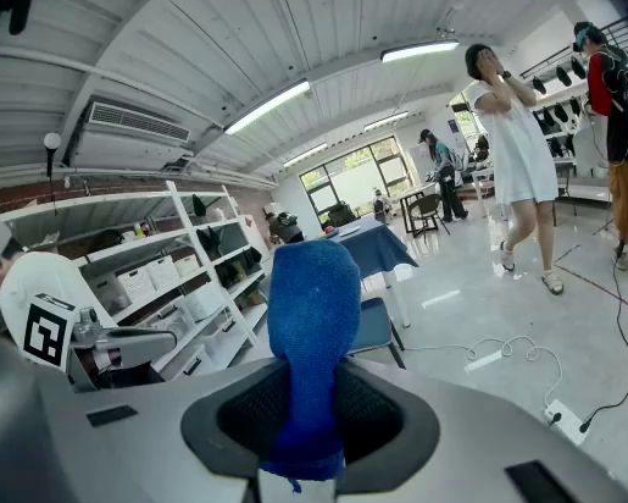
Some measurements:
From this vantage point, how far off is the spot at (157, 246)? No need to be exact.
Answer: Roughly 149 centimetres.
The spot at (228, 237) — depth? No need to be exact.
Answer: Approximately 276 centimetres.
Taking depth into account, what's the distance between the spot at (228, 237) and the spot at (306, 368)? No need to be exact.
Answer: Around 300 centimetres, point to point.
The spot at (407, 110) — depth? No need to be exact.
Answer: Close to 419 centimetres.
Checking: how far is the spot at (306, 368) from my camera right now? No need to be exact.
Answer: 9 centimetres.
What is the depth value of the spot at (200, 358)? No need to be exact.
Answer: Estimated at 119 centimetres.
